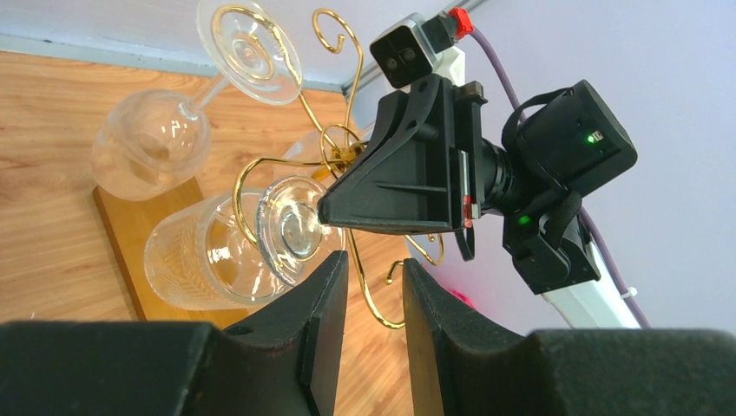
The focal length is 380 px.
Input: is point (367, 162) behind point (532, 214) depth-wise
Yes or no?
Output: no
Input: is point (717, 306) behind point (356, 172) depth-wise
Yes or no?
Output: yes
Input: Please compute the straight-line distance between point (532, 214) and point (599, 197).
Output: 53.2 centimetres
Input: point (362, 361) further than 30 centimetres from cam
Yes or no?
Output: yes
Input: Give an estimate of the distance between point (356, 172) and point (717, 306).
Output: 79.4 centimetres
Input: distance camera point (690, 61)
Output: 62.2 centimetres
Input: Say the depth of point (599, 197).
Output: 73.2 centimetres
Input: Measure point (690, 61) to point (362, 361), straight line.
Output: 76.0 centimetres
